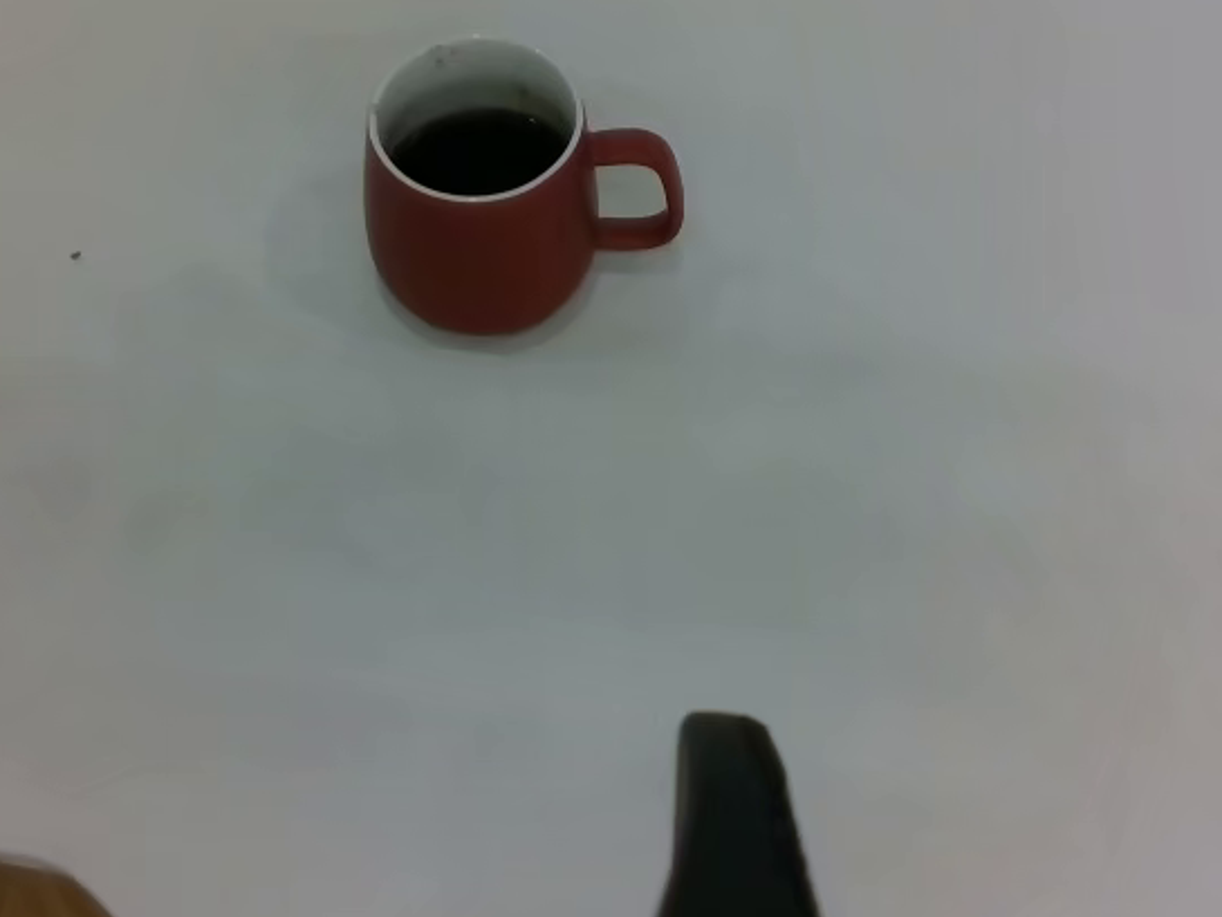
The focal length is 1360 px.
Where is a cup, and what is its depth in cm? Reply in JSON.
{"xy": [478, 232], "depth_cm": 49.1}
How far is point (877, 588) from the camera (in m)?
0.502
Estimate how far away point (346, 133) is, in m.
0.608
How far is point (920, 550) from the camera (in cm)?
50.9
